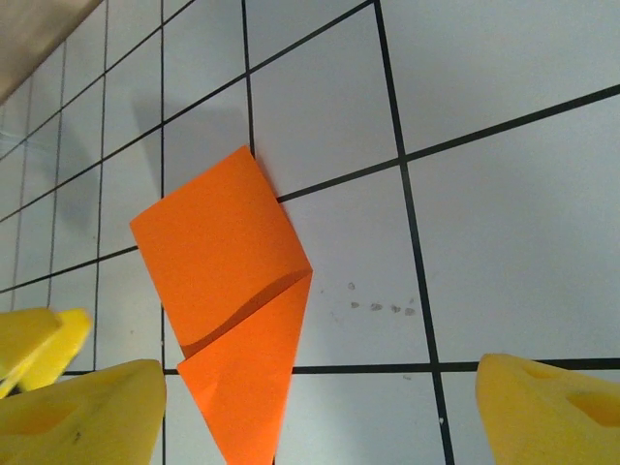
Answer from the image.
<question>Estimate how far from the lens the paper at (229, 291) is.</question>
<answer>About 0.234 m.</answer>
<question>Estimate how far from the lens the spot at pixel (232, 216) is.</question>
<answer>About 0.242 m.</answer>
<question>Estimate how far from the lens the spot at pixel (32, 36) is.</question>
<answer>About 0.506 m.</answer>
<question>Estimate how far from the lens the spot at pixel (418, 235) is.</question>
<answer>About 0.183 m.</answer>
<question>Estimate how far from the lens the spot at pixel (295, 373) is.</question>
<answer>About 0.212 m.</answer>
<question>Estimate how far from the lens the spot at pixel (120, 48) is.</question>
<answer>About 0.385 m.</answer>
